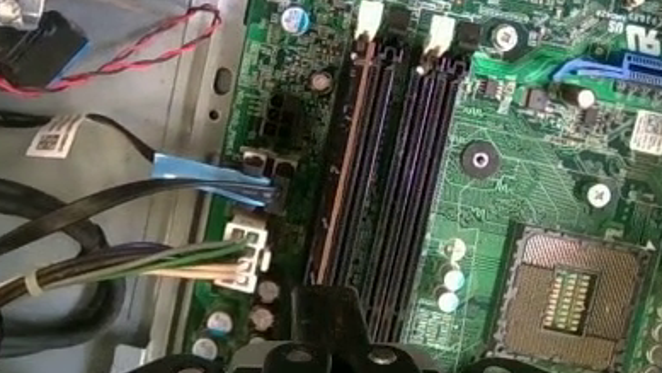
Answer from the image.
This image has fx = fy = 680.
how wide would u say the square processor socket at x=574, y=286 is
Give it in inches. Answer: 1.6 inches wide.
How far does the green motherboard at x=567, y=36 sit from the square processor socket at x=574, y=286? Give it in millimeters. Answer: It comes to 80 millimeters.
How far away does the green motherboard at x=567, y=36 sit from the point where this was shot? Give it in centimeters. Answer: Its depth is about 20.9 centimeters.
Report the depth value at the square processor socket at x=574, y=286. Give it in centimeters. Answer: Approximately 21.5 centimeters.
